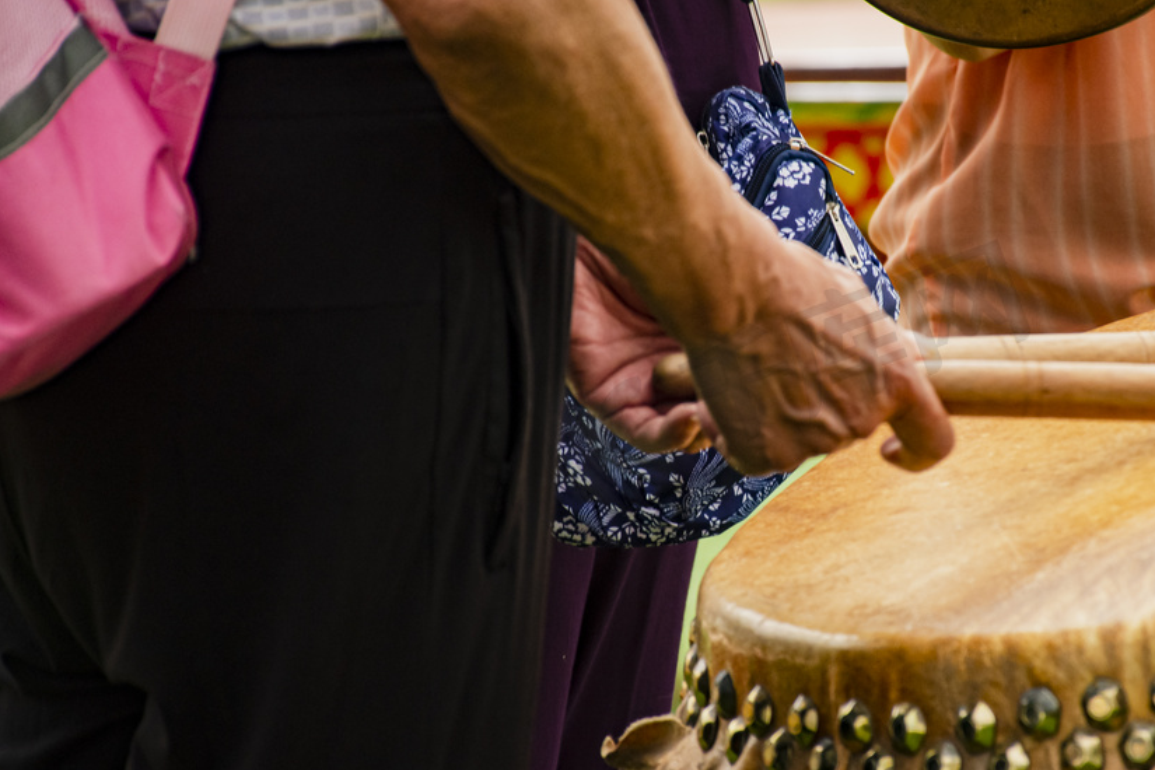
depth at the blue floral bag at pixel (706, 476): 41.8 inches
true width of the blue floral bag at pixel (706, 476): 7.9 inches
